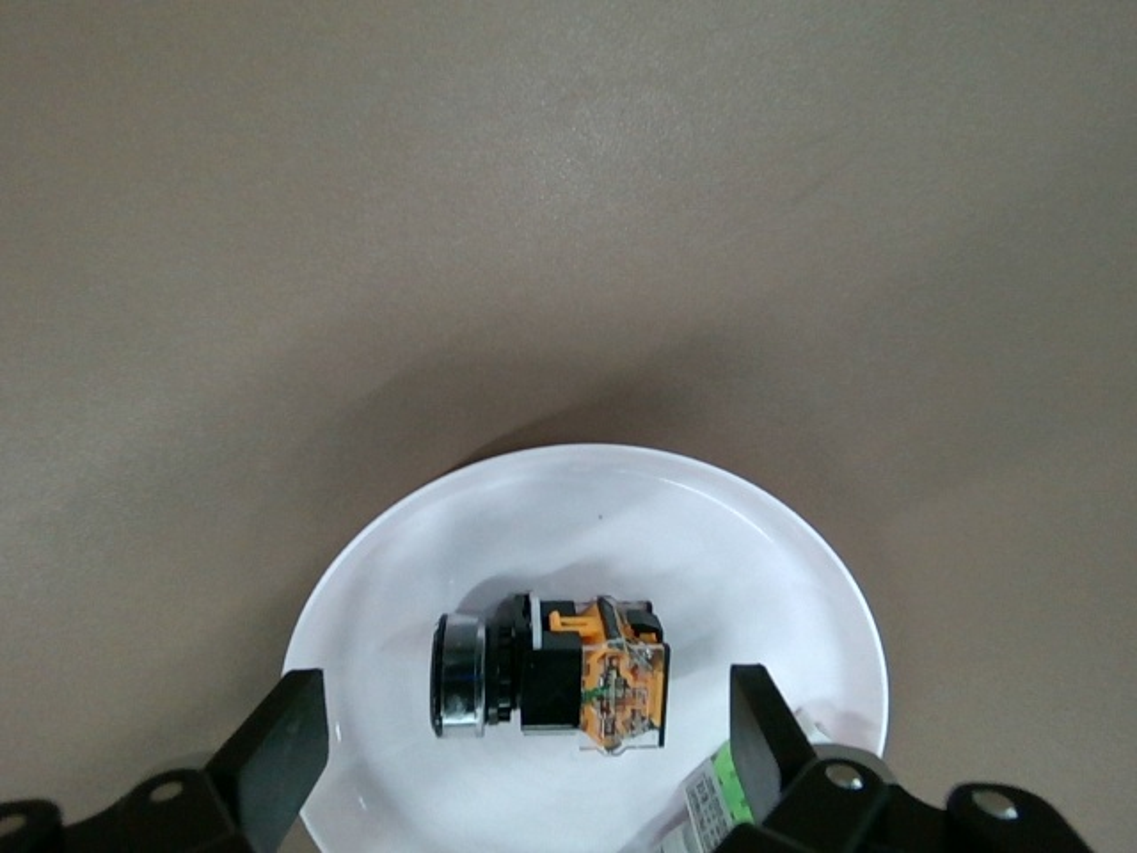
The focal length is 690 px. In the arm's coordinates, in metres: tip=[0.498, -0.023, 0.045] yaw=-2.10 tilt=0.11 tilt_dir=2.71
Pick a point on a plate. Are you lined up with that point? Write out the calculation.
Plate: pixel (578, 523)
Spot straight below the gripper: (533, 595)
Gap right in the picture ≈ 0.013 m
Gap up in the picture ≈ 0.021 m
Picture right, in the arm's axes = (cos(yaw), sin(yaw)) = (cos(-2.10), sin(-2.10)) = (-0.505, -0.863)
Picture up, in the arm's axes = (-sin(yaw), cos(yaw)) = (0.863, -0.505)
Move = gap right × picture right + gap up × picture up = 0.013 × (-0.505, -0.863) + 0.021 × (0.863, -0.505) = (0.012, -0.022) m
Target = tip + move = (0.498, -0.023) + (0.012, -0.022) = (0.510, -0.045) m
Distance to move = √(0.012² + (-0.022)²) = 0.025 m
Lined up (within 0.02 m)? 0.025 ≥ 0.02, so no
